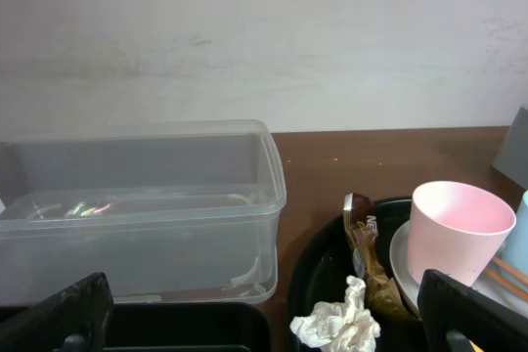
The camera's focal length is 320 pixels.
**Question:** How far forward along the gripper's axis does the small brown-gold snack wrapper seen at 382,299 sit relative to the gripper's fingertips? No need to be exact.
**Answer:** approx. 0.11 m

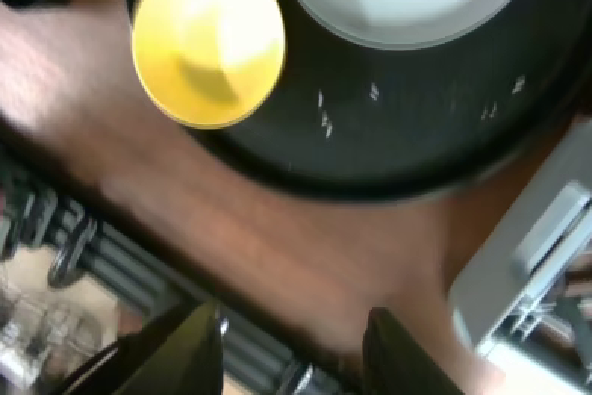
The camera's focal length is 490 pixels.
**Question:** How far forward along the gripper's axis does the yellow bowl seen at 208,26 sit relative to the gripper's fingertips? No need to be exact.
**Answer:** approx. 0.33 m

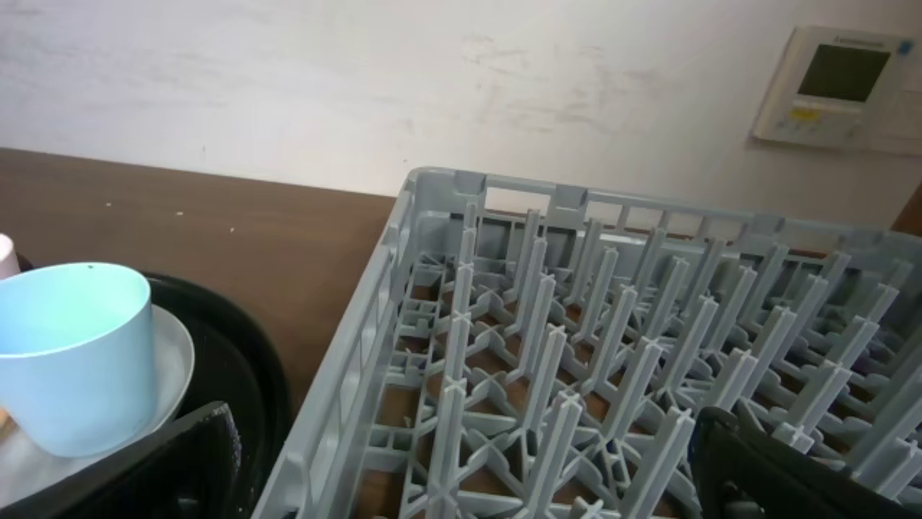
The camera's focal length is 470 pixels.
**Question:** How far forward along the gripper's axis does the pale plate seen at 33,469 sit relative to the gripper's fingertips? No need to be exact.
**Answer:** approx. 0.10 m

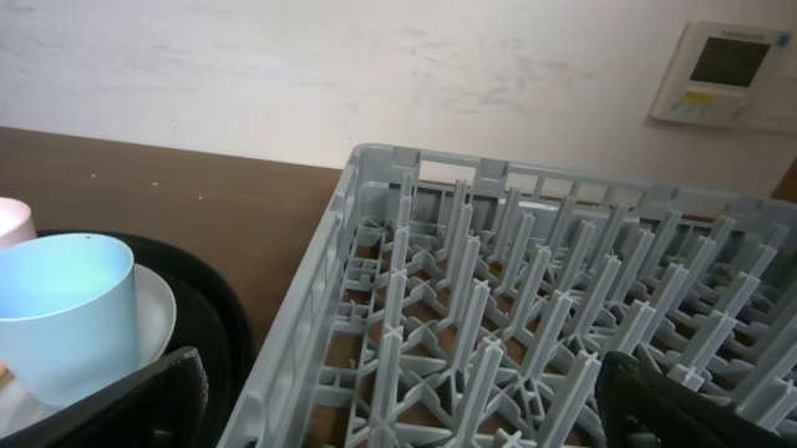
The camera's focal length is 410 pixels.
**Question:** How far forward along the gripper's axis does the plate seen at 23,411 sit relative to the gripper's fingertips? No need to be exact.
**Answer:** approx. 0.10 m

